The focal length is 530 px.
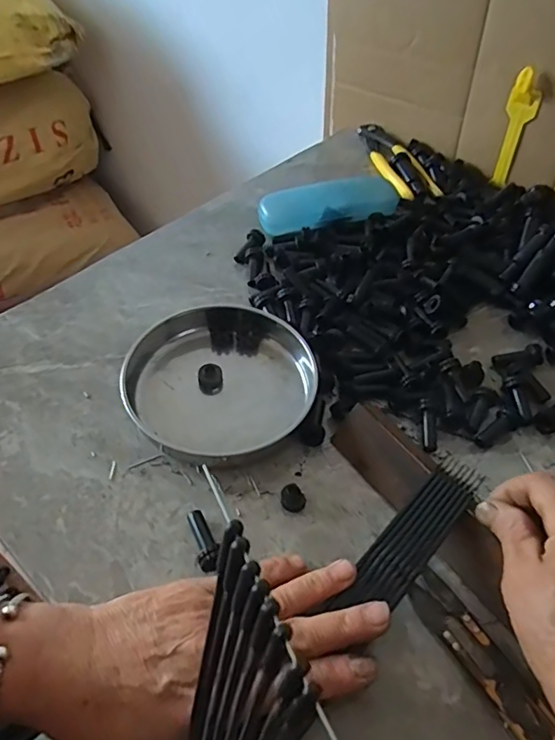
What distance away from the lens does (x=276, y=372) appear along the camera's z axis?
16.88 inches

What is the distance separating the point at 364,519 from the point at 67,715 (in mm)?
198

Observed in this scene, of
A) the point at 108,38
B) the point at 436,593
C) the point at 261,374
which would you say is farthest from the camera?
the point at 108,38

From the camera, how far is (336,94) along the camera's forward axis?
2.360 feet

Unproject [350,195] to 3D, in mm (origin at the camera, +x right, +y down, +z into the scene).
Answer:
(76, -183, 552)

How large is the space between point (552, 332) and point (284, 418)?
0.248m

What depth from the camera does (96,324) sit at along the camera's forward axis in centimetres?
45.5

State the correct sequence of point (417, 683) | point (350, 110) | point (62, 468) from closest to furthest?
point (417, 683) < point (62, 468) < point (350, 110)

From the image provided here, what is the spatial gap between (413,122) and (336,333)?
394 millimetres

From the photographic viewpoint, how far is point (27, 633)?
0.256 metres

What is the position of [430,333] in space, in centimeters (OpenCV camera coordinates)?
(12.9, -3.1, 44.3)

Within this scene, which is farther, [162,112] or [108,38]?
[162,112]

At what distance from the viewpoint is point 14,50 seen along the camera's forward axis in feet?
3.074

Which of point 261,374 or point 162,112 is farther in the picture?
point 162,112

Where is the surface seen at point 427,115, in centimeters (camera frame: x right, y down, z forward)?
(18.7, -31.8, 65.8)

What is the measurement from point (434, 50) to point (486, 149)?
128 mm

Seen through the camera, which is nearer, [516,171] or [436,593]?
[436,593]

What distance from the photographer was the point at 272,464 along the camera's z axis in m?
0.372

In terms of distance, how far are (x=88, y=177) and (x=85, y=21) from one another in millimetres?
327

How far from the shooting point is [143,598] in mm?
290

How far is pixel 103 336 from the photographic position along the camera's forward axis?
0.447 metres

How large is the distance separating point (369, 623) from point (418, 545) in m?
0.060

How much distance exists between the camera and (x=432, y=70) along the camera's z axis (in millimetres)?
626
